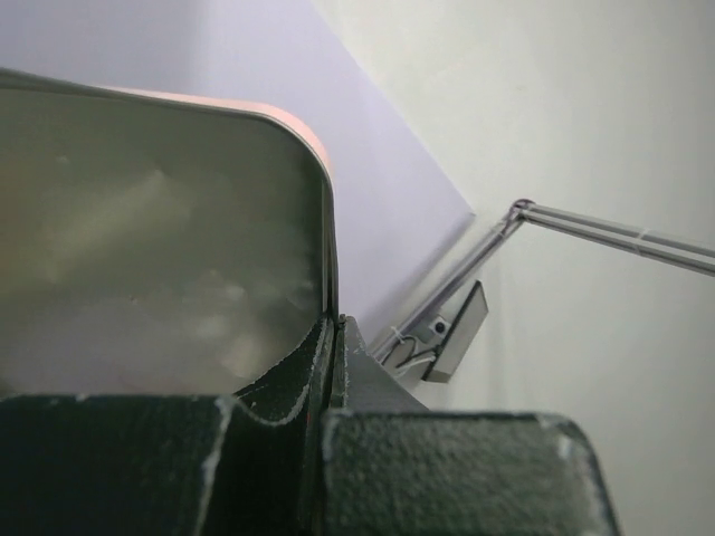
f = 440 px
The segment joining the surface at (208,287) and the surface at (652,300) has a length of 1535mm.
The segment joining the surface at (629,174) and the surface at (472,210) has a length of 526mm.
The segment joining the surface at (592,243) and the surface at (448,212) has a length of 494mm.
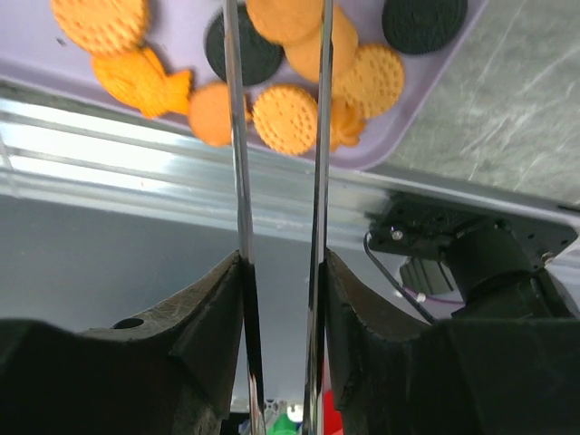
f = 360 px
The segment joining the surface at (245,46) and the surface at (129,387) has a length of 195mm.
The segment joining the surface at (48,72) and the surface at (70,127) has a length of 41mm.
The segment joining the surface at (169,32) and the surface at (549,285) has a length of 301mm.
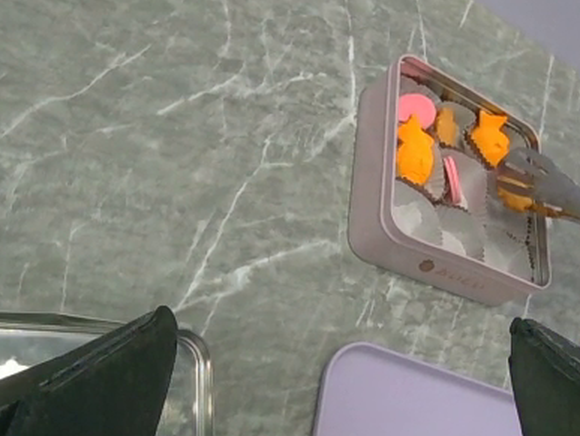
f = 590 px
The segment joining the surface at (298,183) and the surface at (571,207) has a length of 219mm.
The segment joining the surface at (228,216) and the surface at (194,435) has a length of 153mm.
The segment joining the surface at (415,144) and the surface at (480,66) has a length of 225mm.
